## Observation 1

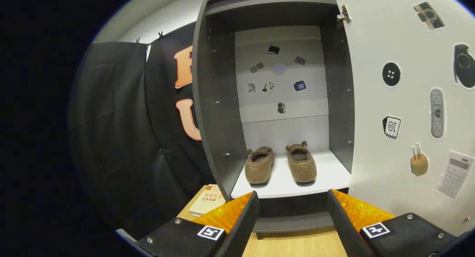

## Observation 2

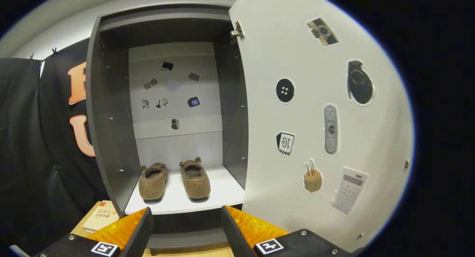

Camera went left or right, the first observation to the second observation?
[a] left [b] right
[b] right
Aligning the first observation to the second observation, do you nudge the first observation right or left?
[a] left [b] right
[a] left
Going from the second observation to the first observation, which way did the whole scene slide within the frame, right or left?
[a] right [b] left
[a] right
